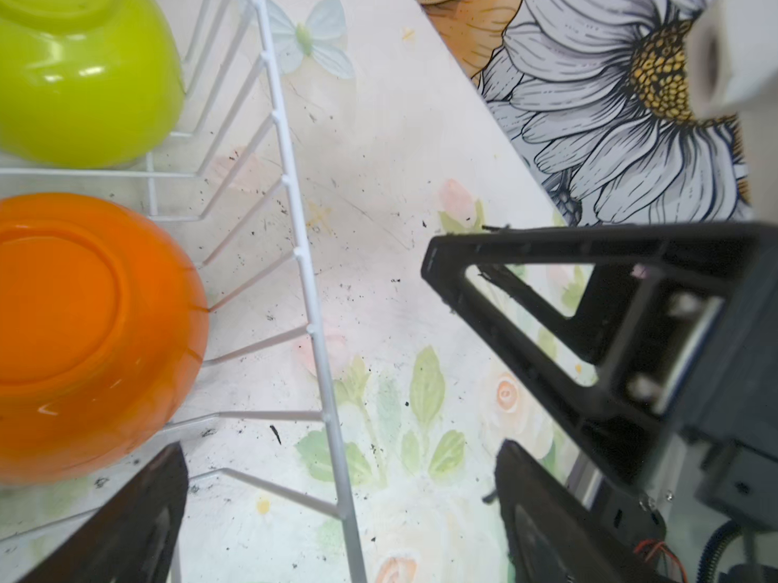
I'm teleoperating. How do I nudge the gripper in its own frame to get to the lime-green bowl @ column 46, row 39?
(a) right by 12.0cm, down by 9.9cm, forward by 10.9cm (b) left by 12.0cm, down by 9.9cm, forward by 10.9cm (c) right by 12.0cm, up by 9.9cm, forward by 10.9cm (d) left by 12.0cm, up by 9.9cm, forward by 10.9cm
(d)

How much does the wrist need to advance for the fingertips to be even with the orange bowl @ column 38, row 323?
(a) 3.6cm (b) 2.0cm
(a)

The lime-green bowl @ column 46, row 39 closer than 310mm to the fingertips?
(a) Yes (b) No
(a)

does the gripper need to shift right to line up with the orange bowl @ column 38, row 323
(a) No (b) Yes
(a)

